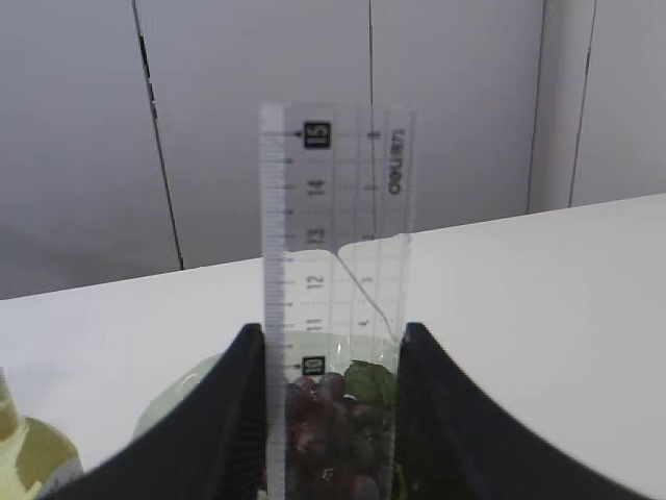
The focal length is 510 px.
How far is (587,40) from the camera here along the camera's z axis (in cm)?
105.2

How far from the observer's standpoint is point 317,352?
125mm

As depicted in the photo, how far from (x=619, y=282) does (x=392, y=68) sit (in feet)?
2.14

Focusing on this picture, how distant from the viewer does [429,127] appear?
1141mm

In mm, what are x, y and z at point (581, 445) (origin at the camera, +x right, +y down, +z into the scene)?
(175, 153, 367)

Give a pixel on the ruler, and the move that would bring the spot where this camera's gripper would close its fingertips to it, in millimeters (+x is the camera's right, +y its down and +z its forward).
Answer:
(335,208), offset (1, -30, -5)

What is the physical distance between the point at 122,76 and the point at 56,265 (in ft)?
1.26

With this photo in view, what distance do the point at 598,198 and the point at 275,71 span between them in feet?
2.39

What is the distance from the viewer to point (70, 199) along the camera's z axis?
0.96m

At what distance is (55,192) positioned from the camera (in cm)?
94.7

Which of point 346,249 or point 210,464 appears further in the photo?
point 346,249

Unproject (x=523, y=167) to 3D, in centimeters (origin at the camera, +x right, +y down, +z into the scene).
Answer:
(46.4, -15.4, 126.2)

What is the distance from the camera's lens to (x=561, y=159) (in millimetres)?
1182

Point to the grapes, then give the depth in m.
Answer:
[333, 427], 0.130 m

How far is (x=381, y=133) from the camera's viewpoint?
0.379 ft

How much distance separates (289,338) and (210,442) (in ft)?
0.17

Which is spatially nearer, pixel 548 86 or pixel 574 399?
pixel 574 399

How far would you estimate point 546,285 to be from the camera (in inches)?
23.26

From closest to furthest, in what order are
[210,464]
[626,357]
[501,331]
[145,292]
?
[210,464], [626,357], [501,331], [145,292]
